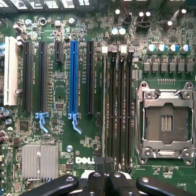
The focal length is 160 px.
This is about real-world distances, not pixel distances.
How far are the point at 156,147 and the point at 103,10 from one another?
187 millimetres

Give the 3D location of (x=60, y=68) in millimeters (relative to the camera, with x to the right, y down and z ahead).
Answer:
(-49, -39, 210)

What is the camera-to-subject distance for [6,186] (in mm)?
210

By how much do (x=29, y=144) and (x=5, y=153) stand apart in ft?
0.118

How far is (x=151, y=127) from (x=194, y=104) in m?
0.060

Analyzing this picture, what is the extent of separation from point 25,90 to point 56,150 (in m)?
0.086

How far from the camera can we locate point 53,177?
0.200m

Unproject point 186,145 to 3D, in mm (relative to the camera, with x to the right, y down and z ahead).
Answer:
(108, 57, 195)

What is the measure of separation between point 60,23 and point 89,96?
104 millimetres

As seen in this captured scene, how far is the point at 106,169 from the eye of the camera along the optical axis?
11.4 cm

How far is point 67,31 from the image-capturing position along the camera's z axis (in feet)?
0.691

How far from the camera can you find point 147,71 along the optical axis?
0.204 metres

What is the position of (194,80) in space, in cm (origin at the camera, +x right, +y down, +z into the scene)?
(12.1, -2.2, 20.2)

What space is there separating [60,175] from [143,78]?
0.540 ft

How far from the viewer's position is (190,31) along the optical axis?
0.203 metres

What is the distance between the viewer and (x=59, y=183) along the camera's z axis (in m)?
0.083

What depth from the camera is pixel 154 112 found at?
0.656ft

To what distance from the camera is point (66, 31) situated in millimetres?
211
